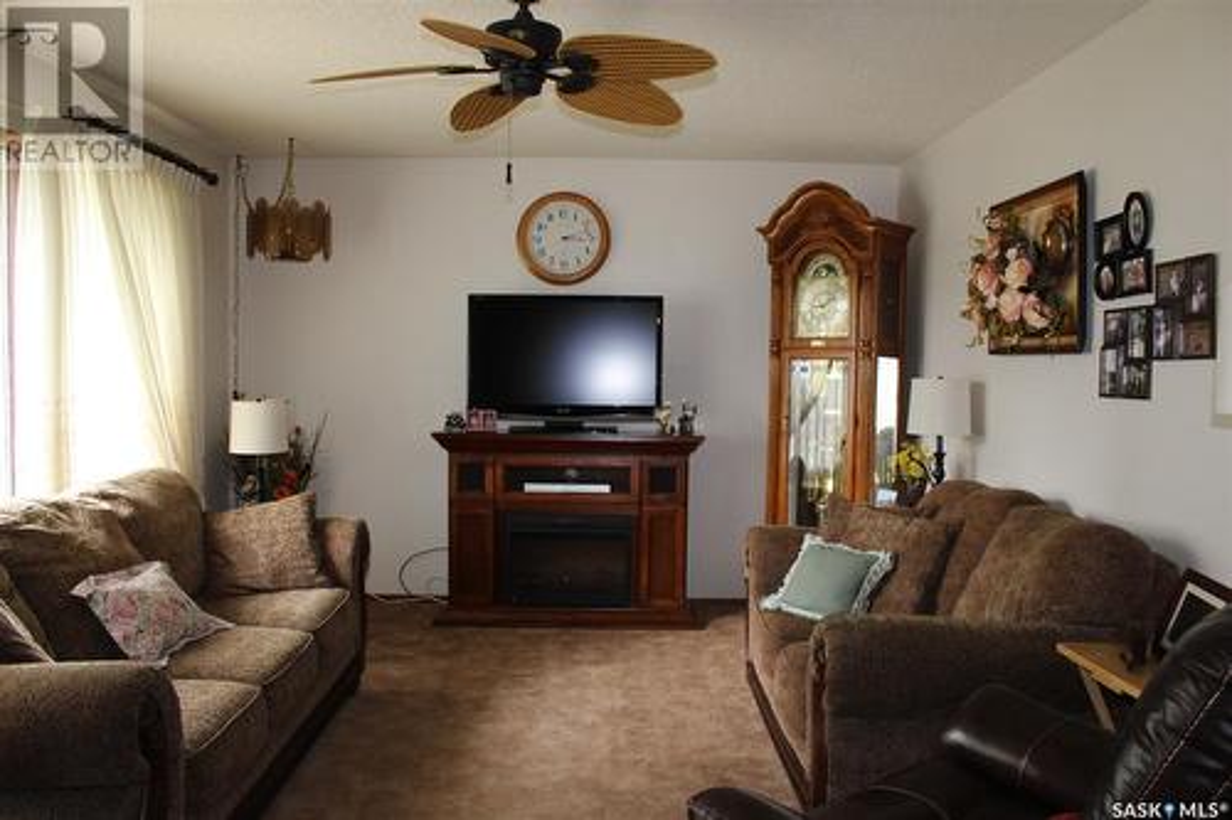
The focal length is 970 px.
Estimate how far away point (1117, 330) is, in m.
3.170
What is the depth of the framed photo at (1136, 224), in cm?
305.5
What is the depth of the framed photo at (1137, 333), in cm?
302.9
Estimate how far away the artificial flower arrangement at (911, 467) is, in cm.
442.6
